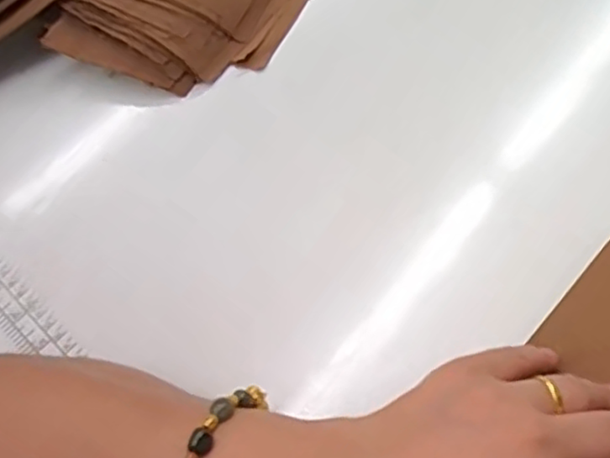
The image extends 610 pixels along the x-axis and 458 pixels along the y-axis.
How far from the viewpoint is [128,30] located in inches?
18.08

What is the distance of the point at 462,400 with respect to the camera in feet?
0.909

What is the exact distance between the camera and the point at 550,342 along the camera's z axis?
1.108 ft

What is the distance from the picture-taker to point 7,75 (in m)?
0.486

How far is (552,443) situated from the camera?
0.263 metres

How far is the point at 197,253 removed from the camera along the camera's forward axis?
656 millimetres

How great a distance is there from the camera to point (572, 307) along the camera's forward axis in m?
0.345

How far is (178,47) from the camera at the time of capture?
18.14 inches

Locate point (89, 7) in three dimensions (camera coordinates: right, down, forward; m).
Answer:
(-0.152, -0.159, 0.464)

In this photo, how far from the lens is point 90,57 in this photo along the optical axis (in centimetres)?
46.2

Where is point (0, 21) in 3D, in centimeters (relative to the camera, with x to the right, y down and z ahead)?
(-21.3, -14.8, 46.5)
